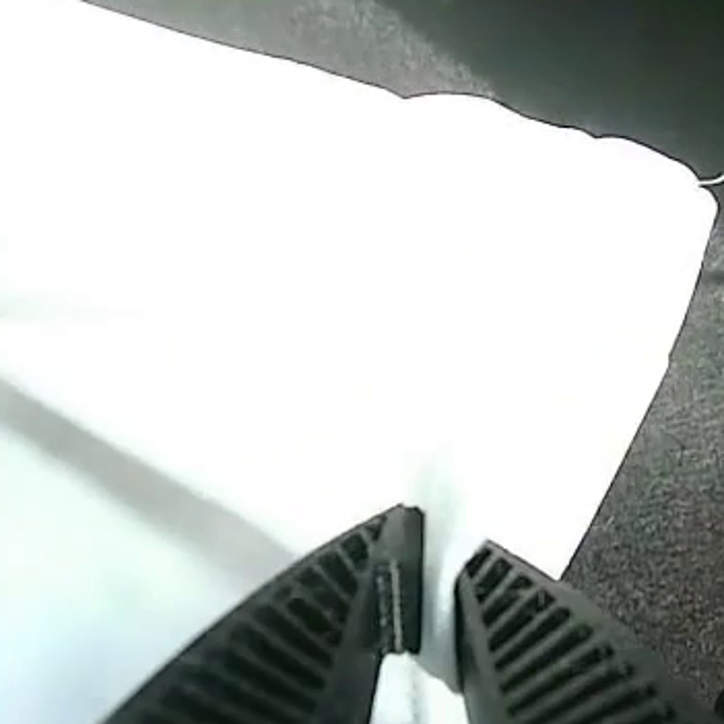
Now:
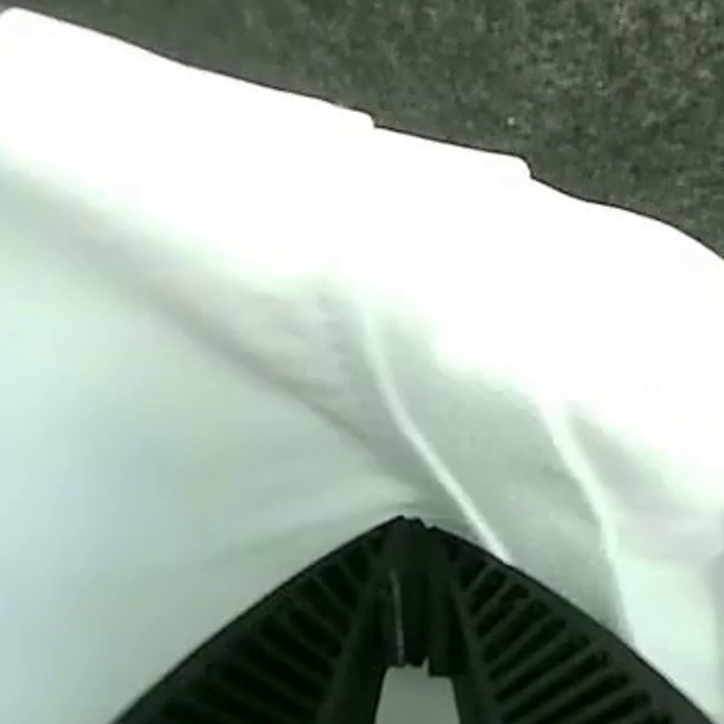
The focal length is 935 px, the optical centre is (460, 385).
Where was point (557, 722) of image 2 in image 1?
on the gripper
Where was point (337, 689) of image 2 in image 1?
on the gripper
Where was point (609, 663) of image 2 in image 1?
on the gripper
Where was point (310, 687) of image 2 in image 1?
on the gripper
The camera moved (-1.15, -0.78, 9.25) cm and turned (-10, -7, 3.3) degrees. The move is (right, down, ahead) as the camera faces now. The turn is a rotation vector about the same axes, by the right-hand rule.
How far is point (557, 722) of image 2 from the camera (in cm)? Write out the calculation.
Same point in image 1: it moves with the camera, so can't triangulate
Estimated depth ≈ 9.4 cm
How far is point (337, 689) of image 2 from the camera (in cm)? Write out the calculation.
Same point in image 1: it moves with the camera, so can't triangulate
Estimated depth ≈ 9.8 cm
